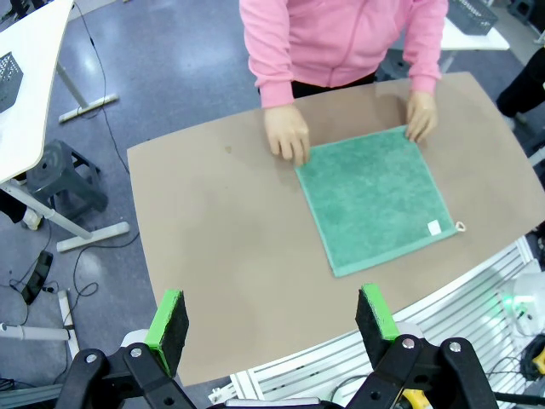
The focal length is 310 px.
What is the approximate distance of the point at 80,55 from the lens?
6.949 feet

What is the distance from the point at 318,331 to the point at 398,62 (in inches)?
61.14

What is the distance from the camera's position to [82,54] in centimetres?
212.3

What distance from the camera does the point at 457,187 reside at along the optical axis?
736 mm

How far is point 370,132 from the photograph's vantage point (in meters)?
0.786

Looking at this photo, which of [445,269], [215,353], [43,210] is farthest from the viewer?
[43,210]

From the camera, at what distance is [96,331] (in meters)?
1.356

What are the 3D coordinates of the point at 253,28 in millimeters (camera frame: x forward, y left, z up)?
(567, 38, 377)

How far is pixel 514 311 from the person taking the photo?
0.720m

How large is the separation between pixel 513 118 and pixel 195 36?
2.689 meters

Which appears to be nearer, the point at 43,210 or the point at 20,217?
the point at 43,210

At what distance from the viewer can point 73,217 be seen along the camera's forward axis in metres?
1.551

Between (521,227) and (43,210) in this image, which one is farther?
(43,210)

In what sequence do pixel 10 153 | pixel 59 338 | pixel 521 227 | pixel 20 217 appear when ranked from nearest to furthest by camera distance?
pixel 521 227 < pixel 10 153 < pixel 59 338 < pixel 20 217

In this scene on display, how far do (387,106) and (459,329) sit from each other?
26.80 inches

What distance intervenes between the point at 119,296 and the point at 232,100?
1354 millimetres

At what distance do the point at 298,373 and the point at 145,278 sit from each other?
42.15 inches

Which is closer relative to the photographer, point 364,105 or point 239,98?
point 364,105

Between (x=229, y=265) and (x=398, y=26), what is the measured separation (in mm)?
747

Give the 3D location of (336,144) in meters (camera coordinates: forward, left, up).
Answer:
(0.764, -0.165, 0.167)

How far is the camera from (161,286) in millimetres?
630

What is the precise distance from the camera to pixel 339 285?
64.1 cm

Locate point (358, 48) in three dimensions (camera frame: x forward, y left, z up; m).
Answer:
(0.715, -0.226, 0.422)
